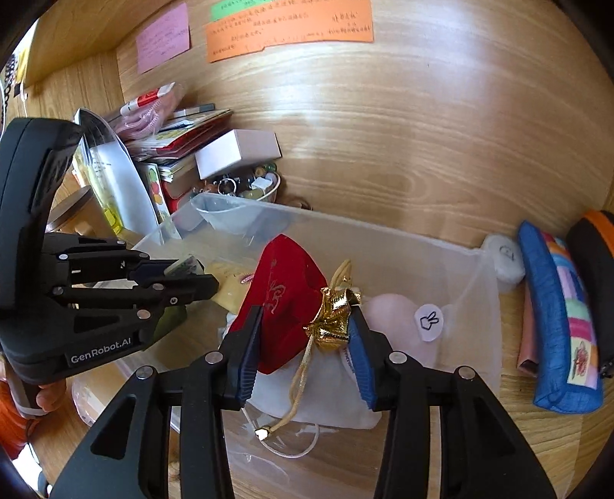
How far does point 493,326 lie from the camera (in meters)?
0.09

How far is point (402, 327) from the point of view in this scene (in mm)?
117

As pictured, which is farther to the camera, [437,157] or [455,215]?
[455,215]

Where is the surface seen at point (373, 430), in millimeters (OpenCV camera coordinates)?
(46, 115, 119)

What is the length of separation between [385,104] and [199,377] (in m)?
0.25

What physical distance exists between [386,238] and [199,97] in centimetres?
30.9

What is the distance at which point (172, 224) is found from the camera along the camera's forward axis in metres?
0.19

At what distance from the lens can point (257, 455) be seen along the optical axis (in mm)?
111

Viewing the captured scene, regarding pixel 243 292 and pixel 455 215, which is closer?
pixel 243 292

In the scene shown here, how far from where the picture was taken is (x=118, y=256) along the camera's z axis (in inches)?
4.84

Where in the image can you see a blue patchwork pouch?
(560, 326)

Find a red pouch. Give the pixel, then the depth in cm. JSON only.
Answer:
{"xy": [284, 303], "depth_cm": 11.0}

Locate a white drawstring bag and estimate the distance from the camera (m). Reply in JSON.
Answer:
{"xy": [326, 388], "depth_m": 0.116}

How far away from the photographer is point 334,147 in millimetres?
239

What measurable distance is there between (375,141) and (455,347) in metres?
0.20

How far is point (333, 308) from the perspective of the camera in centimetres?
11.1

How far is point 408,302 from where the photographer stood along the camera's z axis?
0.13m

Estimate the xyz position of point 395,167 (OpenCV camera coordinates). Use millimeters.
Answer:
(96, -92, 224)

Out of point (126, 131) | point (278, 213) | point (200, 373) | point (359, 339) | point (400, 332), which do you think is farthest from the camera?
point (126, 131)

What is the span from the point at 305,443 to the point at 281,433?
1.7cm
